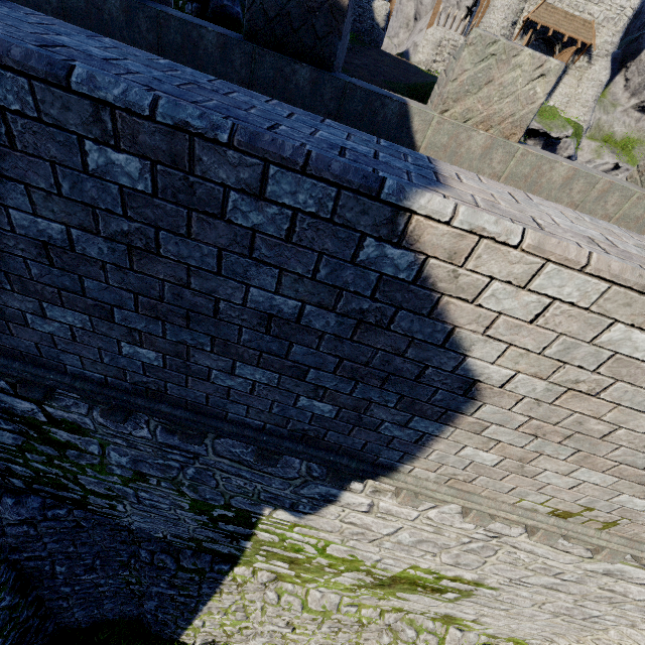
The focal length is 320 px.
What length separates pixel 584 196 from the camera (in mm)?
4984

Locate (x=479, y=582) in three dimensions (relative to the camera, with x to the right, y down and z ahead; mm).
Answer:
(3159, 5230, 6500)

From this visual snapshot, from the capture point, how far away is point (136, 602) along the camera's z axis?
982 centimetres

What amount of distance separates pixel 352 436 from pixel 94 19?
6.49m

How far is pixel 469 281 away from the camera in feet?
5.90

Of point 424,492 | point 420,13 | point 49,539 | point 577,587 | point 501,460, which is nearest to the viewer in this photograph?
point 501,460

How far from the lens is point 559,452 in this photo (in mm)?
2643

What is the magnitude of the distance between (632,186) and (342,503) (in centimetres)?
673

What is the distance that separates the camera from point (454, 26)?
50000 mm

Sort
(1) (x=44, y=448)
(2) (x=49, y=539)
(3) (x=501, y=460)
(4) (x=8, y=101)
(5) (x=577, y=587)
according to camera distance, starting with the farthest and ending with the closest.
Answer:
(2) (x=49, y=539) → (5) (x=577, y=587) → (1) (x=44, y=448) → (3) (x=501, y=460) → (4) (x=8, y=101)

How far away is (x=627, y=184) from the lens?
198 inches

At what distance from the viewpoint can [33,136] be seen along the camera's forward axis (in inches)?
64.6

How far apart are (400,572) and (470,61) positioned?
9.25 m

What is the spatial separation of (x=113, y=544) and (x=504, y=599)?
9320 millimetres

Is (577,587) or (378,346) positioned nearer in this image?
(378,346)

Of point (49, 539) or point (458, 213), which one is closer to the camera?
point (458, 213)

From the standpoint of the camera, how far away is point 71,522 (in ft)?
24.5

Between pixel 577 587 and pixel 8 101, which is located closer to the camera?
pixel 8 101

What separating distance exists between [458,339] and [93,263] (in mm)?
2417

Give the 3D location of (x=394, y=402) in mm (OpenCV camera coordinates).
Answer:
(570, 634, 2553)

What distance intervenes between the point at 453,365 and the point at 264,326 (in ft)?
4.35

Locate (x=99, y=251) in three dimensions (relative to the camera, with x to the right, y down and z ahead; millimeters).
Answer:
(-1411, -449, 2039)

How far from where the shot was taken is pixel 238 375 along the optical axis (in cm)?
263
